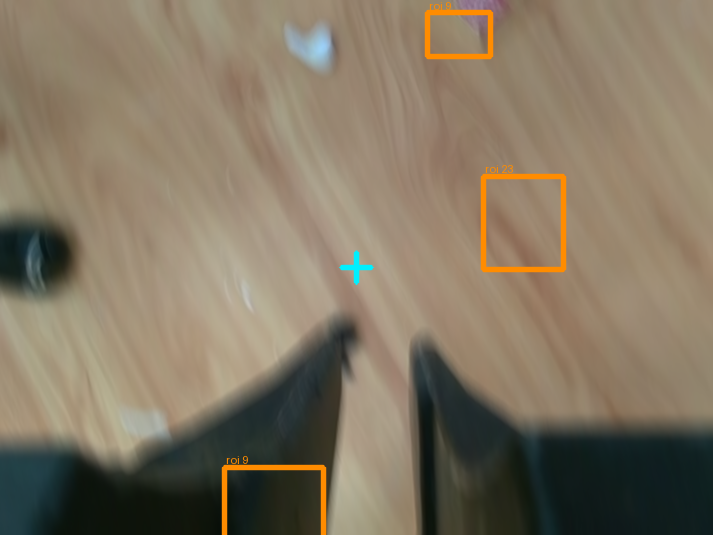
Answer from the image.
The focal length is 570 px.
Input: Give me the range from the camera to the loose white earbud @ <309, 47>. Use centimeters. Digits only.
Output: 33.2
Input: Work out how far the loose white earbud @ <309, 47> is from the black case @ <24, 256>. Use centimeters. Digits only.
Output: 21.3
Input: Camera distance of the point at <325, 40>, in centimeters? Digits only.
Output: 33.1
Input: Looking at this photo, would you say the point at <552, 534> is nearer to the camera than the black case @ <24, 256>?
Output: Yes.
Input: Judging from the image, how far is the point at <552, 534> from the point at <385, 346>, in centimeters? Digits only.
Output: 30.3
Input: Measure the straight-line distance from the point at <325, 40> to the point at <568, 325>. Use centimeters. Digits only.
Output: 21.2
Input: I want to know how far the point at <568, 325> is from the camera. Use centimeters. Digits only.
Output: 30.7
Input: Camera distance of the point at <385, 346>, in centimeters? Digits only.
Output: 33.1
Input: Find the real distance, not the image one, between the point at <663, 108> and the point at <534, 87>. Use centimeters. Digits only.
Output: 6.9
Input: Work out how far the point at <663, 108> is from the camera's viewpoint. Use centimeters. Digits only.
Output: 29.4
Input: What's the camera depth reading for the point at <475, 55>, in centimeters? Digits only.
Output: 31.7
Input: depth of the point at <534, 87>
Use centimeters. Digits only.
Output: 31.0
